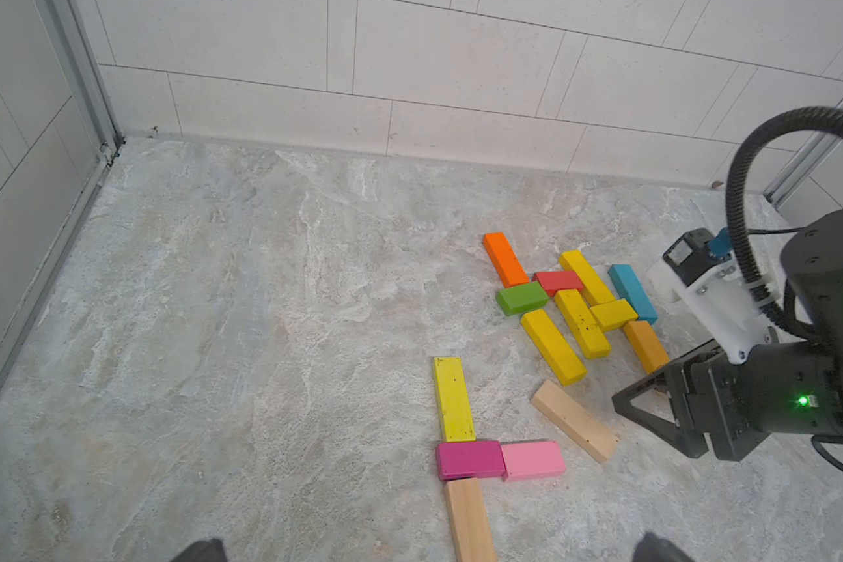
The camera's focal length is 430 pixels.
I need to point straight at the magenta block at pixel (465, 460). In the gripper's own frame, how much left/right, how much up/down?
Go 2.9 centimetres right and 20.2 centimetres down.

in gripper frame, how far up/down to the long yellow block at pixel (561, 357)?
The gripper should go 17.2 centimetres down.

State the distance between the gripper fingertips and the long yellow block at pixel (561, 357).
About 40.3 centimetres.

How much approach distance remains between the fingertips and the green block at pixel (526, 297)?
Roughly 40.2 centimetres.

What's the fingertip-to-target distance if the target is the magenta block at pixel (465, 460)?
I estimate 30.5 centimetres.

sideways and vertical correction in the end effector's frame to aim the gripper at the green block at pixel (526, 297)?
Go 11.0 centimetres right and 13.6 centimetres down.

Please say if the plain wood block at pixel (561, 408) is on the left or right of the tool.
I'd say right.

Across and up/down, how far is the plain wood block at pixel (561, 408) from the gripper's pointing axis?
You'd move 12.9 centimetres right and 19.6 centimetres down.

